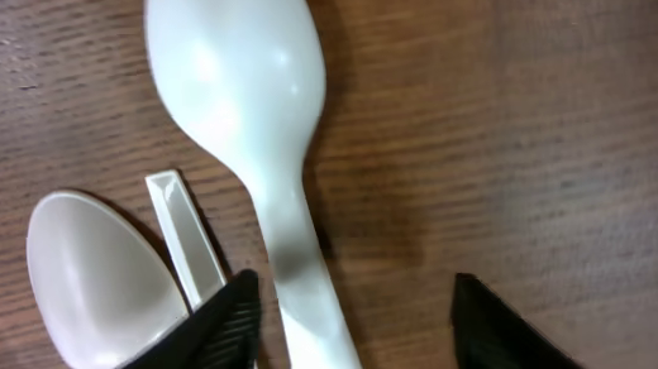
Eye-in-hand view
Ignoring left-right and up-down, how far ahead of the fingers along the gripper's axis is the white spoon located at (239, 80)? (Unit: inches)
0.2 in
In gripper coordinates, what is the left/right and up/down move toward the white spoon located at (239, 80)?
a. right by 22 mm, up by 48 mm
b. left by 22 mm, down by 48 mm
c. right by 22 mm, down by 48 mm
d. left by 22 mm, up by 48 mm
d
